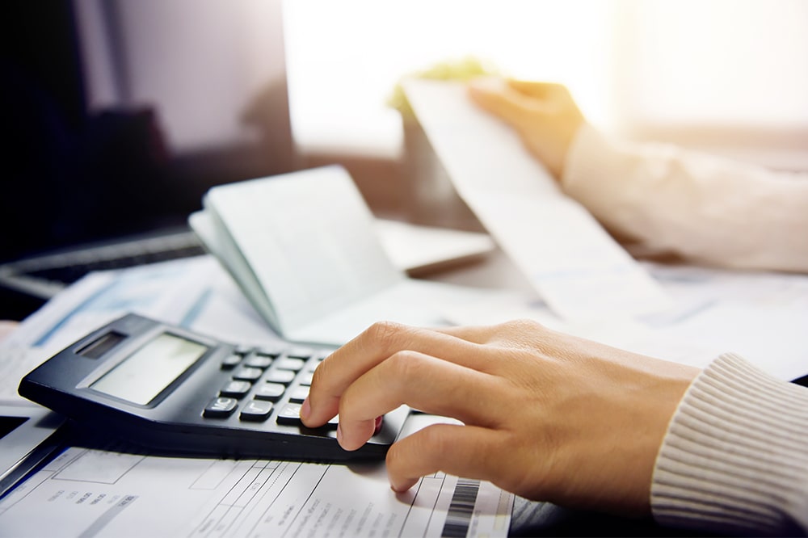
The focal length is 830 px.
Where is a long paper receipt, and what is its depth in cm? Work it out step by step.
Location: (530, 210)
Edges: (409, 81), (629, 317)
Size in the image = sqrt((629 - 409)^2 + (317 - 81)^2) = 323 px
Actual size ≈ 20.7 cm
Depth = focal length * actual size / size in the image = 830 * 20.7 / 323 = 53.2 cm
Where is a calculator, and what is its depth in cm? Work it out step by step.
Location: (193, 395)
Edges: (25, 376), (400, 430)
Size in the image = sqrt((400 - 25)^2 + (430 - 376)^2) = 379 px
Actual size ≈ 16.2 cm
Depth = focal length * actual size / size in the image = 830 * 16.2 / 379 = 35.5 cm
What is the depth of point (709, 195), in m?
0.572
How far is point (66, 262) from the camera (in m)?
0.613
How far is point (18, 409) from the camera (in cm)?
36.3
